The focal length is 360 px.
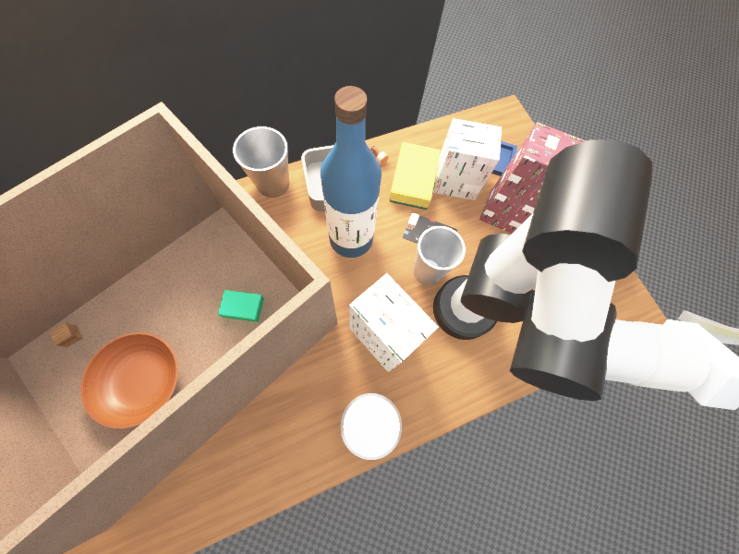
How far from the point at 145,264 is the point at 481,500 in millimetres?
1123

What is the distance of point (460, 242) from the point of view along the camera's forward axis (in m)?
0.512

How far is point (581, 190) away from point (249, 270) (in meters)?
0.483

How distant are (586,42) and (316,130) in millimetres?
1578

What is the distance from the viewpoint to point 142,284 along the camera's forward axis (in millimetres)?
568

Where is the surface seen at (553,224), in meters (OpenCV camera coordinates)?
(0.130, -0.037, 0.251)

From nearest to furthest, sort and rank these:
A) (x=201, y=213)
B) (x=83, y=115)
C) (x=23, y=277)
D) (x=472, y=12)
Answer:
(x=23, y=277) → (x=201, y=213) → (x=83, y=115) → (x=472, y=12)

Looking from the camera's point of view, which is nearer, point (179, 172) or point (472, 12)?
point (179, 172)

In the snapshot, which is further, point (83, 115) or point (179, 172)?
point (83, 115)

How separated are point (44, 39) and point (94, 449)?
0.694 metres

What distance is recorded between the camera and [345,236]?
52.7 centimetres

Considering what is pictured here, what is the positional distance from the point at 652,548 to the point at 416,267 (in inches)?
49.23

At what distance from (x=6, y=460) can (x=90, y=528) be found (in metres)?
0.124

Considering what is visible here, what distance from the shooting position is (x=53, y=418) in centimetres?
50.0

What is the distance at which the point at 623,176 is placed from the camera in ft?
0.815

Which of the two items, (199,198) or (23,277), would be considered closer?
(23,277)

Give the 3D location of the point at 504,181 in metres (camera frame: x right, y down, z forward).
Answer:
(0.204, -0.144, 0.538)

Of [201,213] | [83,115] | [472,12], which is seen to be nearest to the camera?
[201,213]

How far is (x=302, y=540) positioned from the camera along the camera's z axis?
3.399 feet

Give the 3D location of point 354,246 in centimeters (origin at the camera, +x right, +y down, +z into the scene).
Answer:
(-2.4, -4.8, 55.7)

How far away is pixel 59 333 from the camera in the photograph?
0.515 meters

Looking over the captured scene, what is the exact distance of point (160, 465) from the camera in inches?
16.37

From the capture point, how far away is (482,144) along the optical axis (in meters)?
0.549
